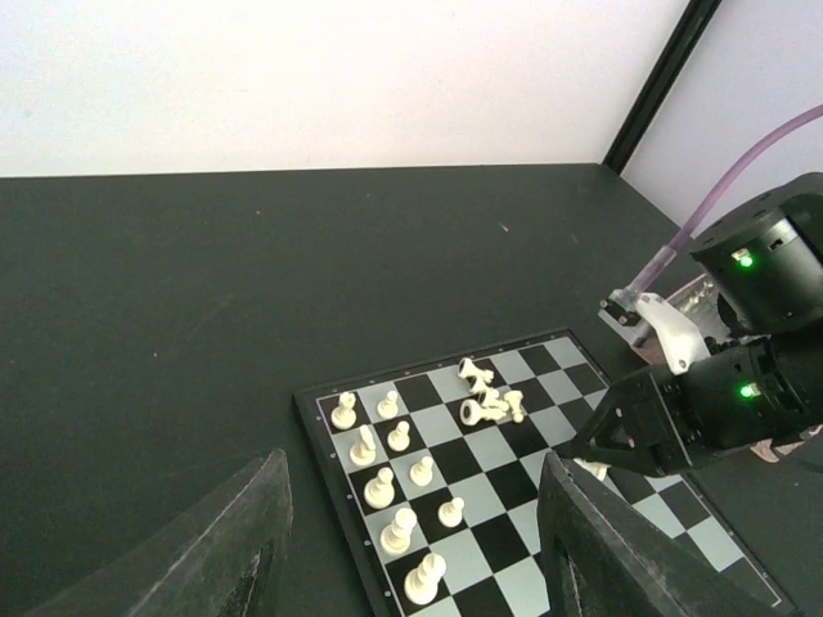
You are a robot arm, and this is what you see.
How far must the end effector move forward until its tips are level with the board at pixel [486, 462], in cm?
21.7 centimeters from the fingertips.
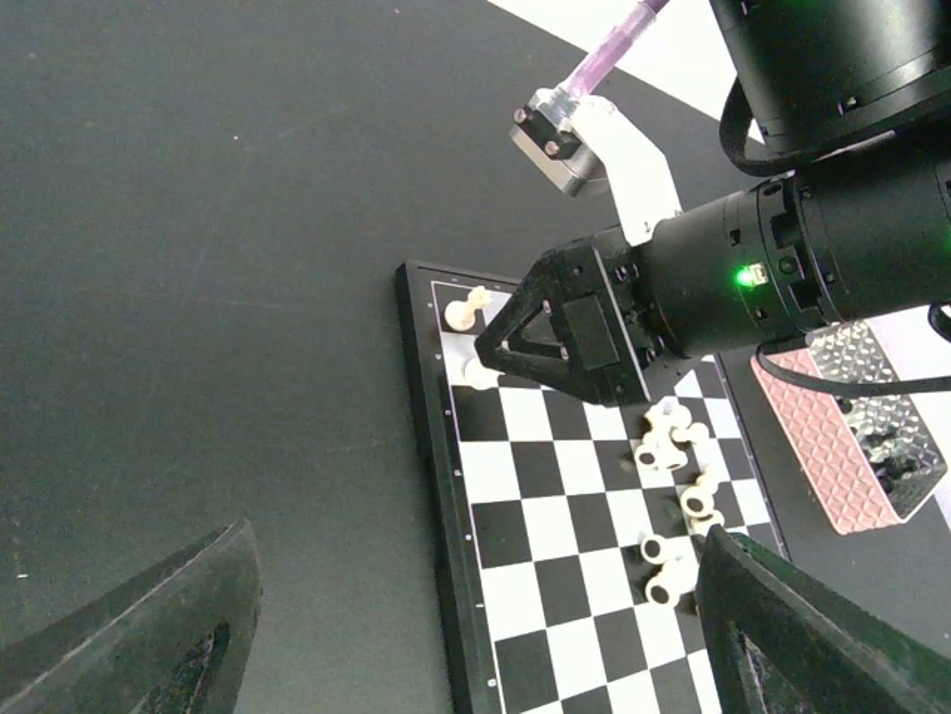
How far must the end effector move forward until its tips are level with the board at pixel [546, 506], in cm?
17.6 centimeters from the fingertips.
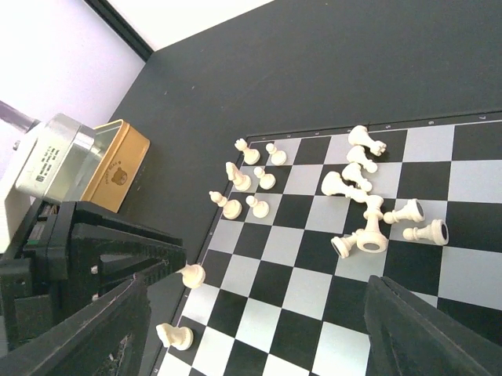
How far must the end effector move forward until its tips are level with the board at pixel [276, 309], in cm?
9.2 centimeters from the fingertips.
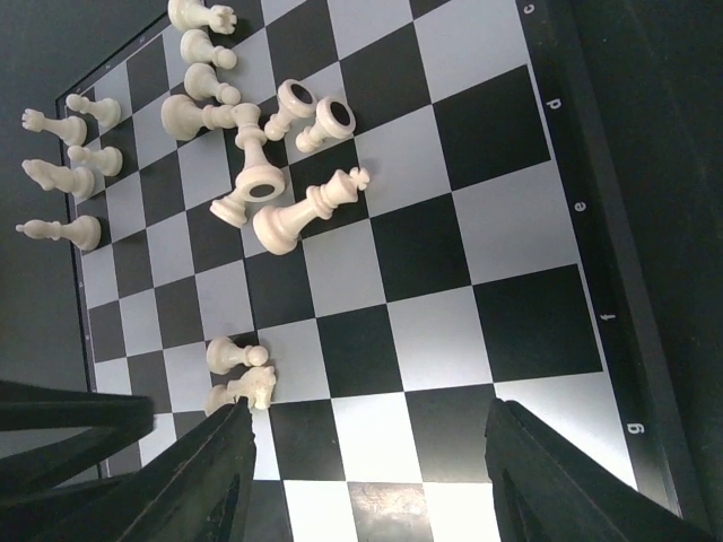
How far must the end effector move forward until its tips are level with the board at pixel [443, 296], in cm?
5.8 centimeters from the fingertips.
